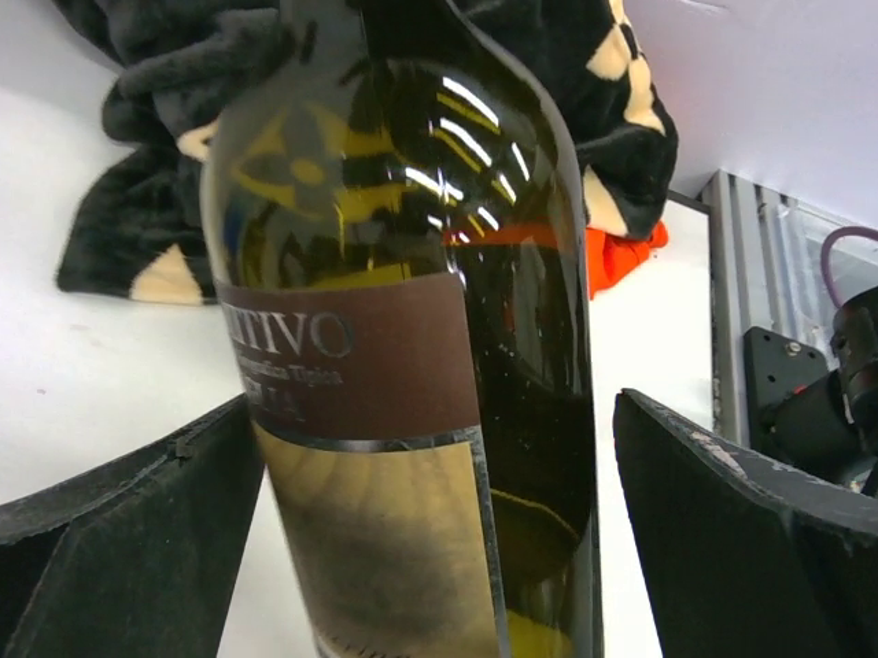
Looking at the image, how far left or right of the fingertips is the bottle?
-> 0.6 cm to the left
